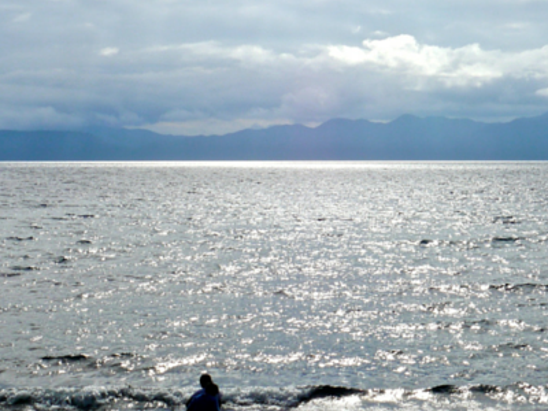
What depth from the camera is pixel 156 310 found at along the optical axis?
39800mm

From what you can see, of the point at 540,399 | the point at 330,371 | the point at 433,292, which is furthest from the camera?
the point at 433,292

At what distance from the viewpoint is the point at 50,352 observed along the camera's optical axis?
31.4m

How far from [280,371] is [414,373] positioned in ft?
14.6

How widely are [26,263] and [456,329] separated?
33.7 metres

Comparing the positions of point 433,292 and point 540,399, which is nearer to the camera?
point 540,399

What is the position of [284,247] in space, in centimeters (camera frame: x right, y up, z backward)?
(94, -346, -6908)

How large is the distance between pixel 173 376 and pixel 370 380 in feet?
20.8

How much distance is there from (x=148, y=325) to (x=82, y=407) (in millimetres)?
11536

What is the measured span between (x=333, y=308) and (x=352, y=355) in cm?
981

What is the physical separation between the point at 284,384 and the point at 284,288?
20261mm

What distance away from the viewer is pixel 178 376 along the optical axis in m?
27.4

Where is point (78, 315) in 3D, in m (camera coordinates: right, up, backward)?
(-8.41, -4.92, -38.64)

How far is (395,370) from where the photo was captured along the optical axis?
27.2 meters

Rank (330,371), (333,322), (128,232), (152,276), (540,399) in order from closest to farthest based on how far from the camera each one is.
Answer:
(540,399), (330,371), (333,322), (152,276), (128,232)

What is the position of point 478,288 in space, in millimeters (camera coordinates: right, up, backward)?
(11060, -4499, -43916)

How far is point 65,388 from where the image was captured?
2635 centimetres

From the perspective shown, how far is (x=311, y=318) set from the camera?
37101mm

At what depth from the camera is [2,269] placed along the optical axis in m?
55.3

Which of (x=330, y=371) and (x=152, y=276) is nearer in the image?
(x=330, y=371)

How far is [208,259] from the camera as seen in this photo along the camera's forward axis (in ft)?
196

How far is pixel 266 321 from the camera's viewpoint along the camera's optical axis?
3677 cm
